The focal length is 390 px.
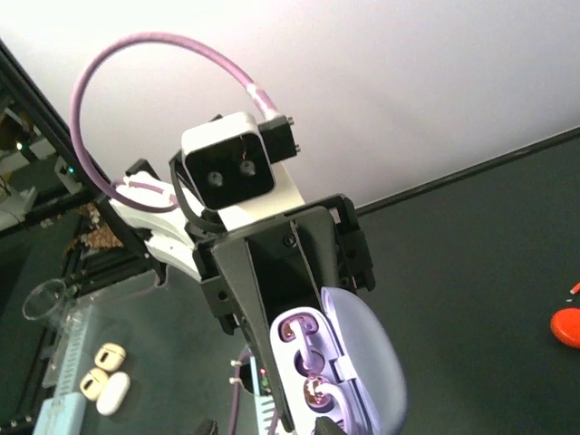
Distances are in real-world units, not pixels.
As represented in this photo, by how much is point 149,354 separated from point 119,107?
16.70 inches

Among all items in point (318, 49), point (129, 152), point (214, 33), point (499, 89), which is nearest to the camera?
point (214, 33)

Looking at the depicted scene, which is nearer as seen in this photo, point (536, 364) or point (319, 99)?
point (536, 364)

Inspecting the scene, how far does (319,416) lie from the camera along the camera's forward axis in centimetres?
15.2

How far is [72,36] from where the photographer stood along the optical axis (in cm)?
53.1

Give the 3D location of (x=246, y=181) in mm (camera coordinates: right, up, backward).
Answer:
(-24, 19, -213)

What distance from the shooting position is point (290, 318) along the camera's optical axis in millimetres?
179

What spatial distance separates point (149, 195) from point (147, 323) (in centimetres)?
34.9

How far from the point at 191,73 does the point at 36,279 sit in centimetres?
196.8

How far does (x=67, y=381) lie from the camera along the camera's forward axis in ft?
2.223

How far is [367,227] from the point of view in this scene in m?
0.737

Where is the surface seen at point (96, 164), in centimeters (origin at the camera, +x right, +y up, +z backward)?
(-34.2, 9.4, -66.5)

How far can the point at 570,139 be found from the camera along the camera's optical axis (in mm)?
742

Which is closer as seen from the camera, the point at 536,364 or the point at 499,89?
the point at 536,364

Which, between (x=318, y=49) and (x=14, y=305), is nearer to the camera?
(x=318, y=49)

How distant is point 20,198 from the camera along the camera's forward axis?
3.826 ft

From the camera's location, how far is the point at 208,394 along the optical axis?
0.582 meters

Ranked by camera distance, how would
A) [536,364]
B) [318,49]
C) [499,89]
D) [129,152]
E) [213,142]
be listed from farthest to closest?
1. [499,89]
2. [129,152]
3. [318,49]
4. [536,364]
5. [213,142]

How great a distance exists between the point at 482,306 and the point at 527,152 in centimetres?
34.5

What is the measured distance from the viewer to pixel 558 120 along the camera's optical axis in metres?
0.800

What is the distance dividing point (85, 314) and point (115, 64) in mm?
515

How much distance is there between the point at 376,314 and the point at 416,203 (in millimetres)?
242

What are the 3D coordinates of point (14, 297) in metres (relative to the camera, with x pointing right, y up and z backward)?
(-1.483, -0.432, -1.972)
